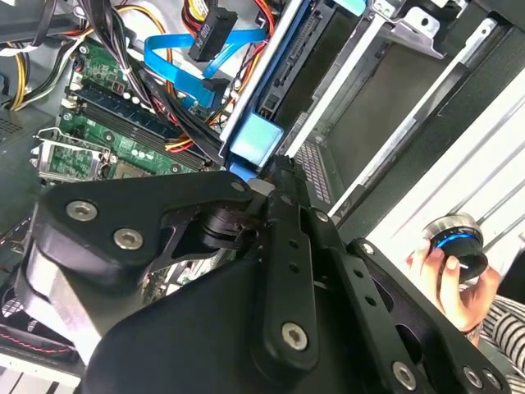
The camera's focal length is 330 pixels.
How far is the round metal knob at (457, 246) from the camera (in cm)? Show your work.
True size ≈ 7.7 cm
Edges: (444, 216), (471, 278)
Apparent size = √((471 - 444)² + (278 - 216)²) = 68 px
Distance from the camera = focal length · true size / apparent size = 330 · 7.7 / 68 = 37.4 cm
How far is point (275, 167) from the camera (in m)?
0.15
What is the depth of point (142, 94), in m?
0.26
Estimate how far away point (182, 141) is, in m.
0.27
